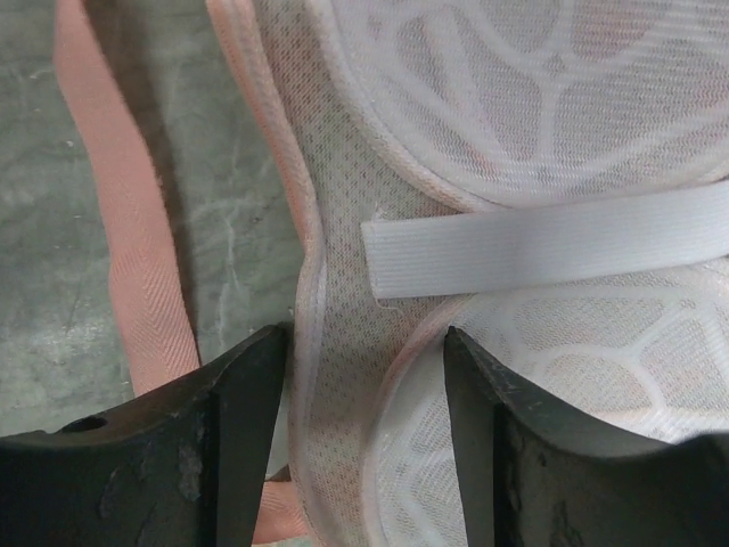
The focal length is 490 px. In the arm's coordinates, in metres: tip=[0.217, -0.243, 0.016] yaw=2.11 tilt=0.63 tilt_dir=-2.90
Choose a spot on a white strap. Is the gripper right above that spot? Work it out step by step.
White strap: pixel (469, 253)
Spot straight below the gripper: (362, 334)
Gap right in the image: about 0.027 m
Gap up in the image: about 0.028 m
Image right, in the arm's axes = (cos(yaw), sin(yaw)) = (cos(2.11), sin(2.11)) = (-0.513, 0.858)
Image up, in the arm's axes = (-sin(yaw), cos(yaw)) = (-0.858, -0.513)
Move = gap right * image right + gap up * image up = 0.027 * (-0.513, 0.858) + 0.028 * (-0.858, -0.513) = (-0.038, 0.009) m
Target = tip + move = (0.217, -0.243) + (-0.038, 0.009) = (0.179, -0.234) m
Length of the move = sqrt((-0.038)^2 + 0.009^2) = 0.039 m
Lined up (within 0.02 m)? 0.039 >= 0.02, so no
